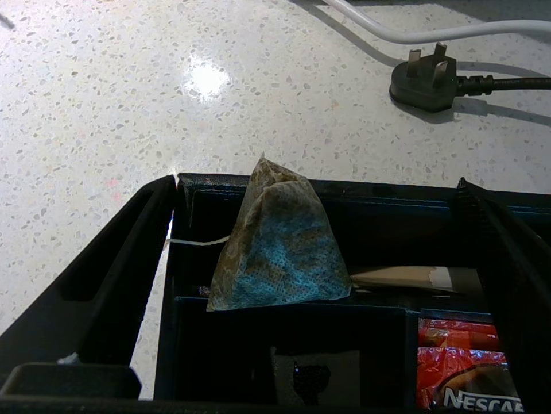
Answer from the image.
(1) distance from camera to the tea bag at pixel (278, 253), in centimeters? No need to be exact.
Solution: 11 cm or so.
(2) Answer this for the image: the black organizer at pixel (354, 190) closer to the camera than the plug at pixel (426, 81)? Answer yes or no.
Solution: yes
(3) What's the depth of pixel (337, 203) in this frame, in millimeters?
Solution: 120 mm.
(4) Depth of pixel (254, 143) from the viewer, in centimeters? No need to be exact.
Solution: 24 cm from the camera.
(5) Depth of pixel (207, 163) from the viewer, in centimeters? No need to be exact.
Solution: Close to 23 cm.
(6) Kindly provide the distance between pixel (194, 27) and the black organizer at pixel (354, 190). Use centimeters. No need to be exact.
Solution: Just about 20 cm.
